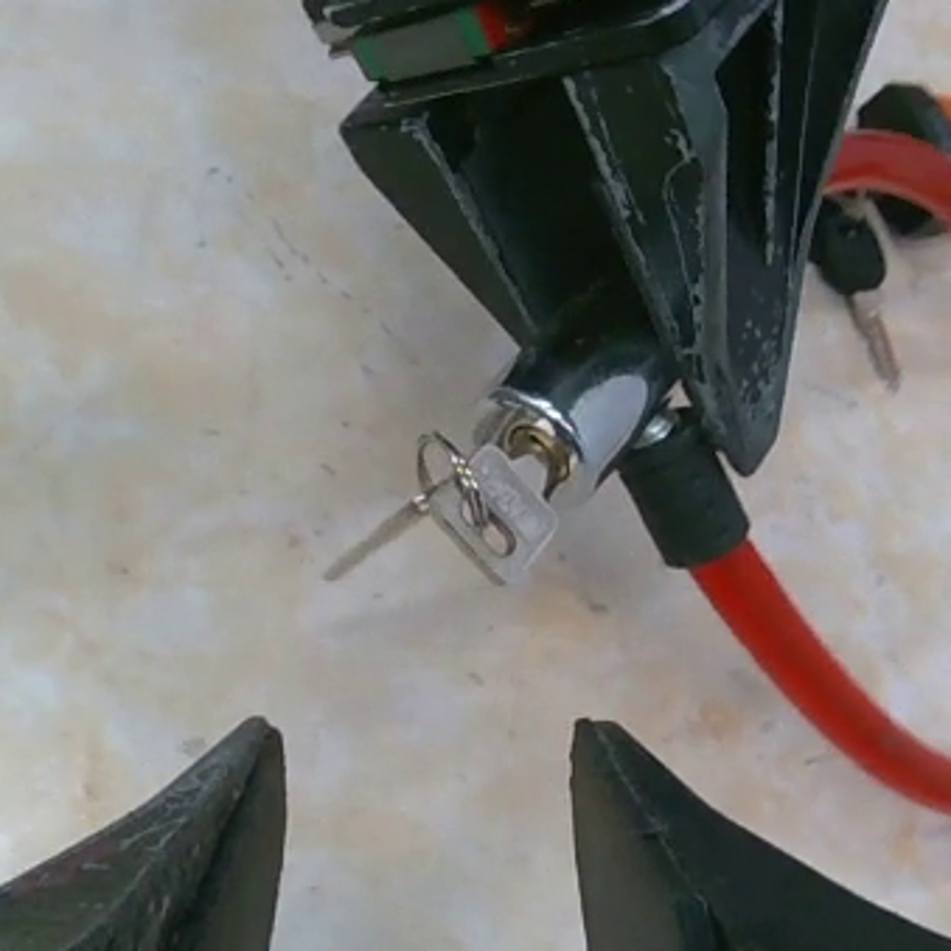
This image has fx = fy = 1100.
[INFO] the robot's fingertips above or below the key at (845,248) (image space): below
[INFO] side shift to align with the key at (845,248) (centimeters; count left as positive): -11.8
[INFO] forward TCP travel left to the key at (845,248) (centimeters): 20.6
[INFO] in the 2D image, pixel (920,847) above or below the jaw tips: below
